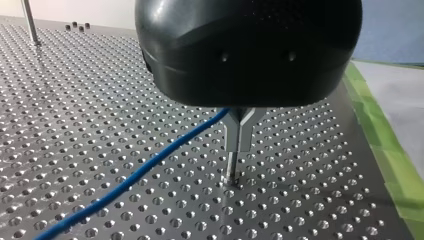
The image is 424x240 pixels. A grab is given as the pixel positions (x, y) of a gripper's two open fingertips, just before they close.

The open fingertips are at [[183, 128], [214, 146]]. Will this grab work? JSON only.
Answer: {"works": false, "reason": "slips"}

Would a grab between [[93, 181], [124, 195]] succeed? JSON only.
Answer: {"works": false, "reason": "off_balance"}

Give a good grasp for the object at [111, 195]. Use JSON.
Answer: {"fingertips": [[154, 153], [169, 164]]}

